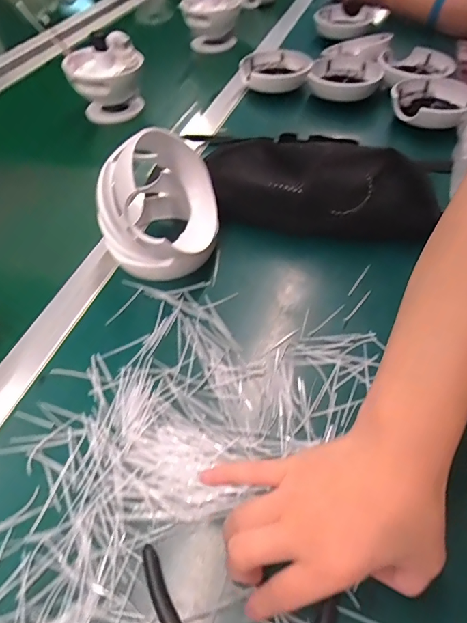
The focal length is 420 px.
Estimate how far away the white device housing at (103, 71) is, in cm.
66.0
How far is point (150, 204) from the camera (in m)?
0.359
